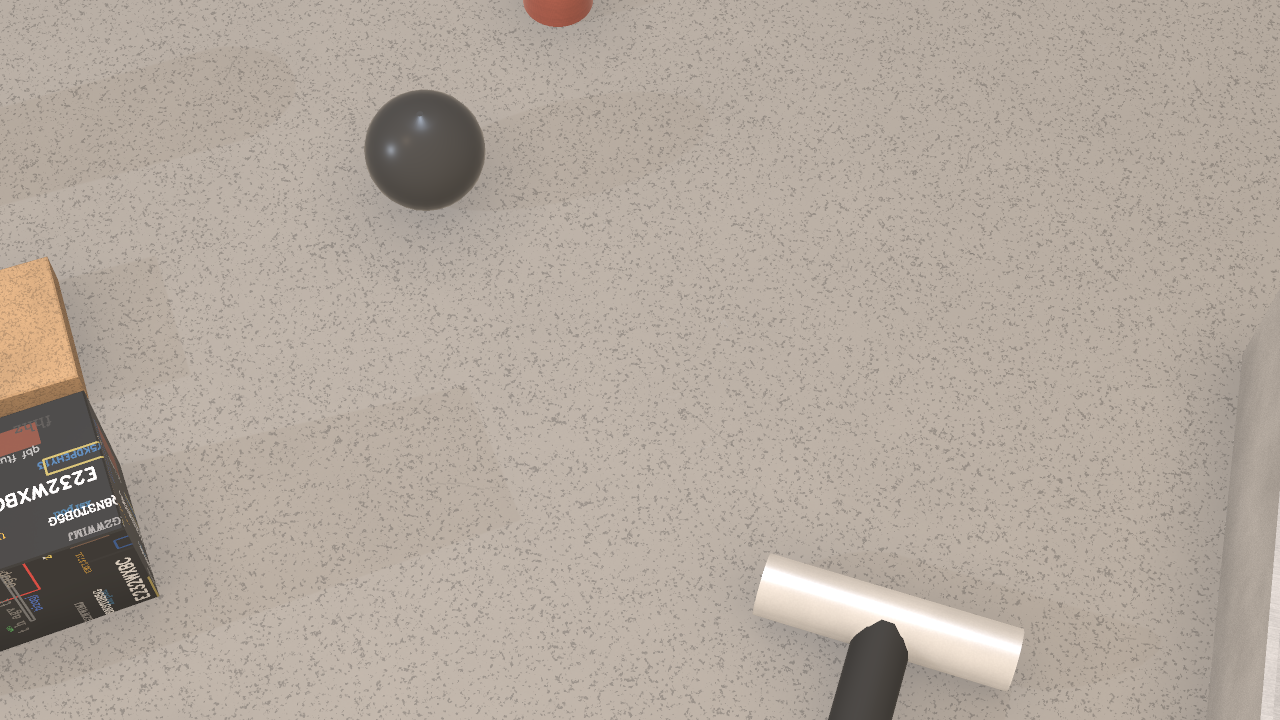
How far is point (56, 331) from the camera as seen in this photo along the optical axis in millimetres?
870

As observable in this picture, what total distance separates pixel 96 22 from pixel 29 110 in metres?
0.061

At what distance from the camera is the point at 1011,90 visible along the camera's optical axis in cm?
97.1

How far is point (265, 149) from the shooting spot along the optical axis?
94.7cm

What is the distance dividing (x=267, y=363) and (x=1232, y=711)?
444 millimetres

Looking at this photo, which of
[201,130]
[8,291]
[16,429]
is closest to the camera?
[16,429]

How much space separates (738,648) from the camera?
823mm

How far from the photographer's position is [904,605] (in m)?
0.805

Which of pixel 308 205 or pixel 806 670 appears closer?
pixel 806 670

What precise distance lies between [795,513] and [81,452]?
30.4 centimetres

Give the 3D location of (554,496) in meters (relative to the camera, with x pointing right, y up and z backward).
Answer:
(-0.038, -0.060, -0.857)

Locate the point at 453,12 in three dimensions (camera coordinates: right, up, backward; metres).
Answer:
(-0.095, 0.177, -0.991)

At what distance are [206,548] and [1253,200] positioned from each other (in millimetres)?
520

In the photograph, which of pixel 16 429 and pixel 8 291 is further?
pixel 8 291

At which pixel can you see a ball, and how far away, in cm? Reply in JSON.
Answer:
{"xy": [424, 150], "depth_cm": 88.5}

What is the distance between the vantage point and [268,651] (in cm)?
81.9

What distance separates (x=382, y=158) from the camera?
0.892 meters

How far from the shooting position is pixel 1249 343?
2.908 feet
